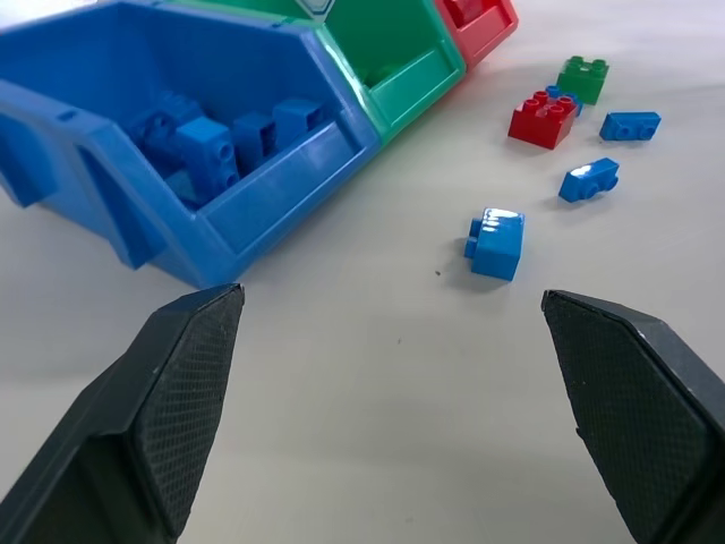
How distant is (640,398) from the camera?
6.8cm

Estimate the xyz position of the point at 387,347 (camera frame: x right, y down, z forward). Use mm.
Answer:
(10, 29, 173)

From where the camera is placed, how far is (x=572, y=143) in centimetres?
28.6

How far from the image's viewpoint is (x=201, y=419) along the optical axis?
0.246 ft

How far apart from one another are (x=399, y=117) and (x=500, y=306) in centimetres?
12.2

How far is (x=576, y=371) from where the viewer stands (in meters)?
0.088

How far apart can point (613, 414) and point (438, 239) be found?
0.493 ft

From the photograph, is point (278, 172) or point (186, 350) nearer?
point (186, 350)

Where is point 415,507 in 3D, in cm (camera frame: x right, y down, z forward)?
(1.5, 6.6, 12.5)

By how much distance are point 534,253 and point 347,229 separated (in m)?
0.091

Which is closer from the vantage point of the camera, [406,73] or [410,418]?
[410,418]

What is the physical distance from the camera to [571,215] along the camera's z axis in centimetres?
23.2

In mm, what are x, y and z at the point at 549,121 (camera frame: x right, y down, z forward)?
(117, -94, 274)

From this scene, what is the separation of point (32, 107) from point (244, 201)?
8.0 cm

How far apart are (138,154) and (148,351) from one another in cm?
10.4

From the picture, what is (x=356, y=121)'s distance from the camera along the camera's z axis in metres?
0.218

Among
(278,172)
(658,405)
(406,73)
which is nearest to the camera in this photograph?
(658,405)

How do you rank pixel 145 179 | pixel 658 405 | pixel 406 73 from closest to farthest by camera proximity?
pixel 658 405 → pixel 145 179 → pixel 406 73

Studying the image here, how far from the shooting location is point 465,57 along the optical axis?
301 millimetres

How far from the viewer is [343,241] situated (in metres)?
0.218

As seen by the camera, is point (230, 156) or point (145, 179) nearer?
point (145, 179)

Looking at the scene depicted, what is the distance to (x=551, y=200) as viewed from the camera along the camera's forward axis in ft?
0.793

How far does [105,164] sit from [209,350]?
9.7cm
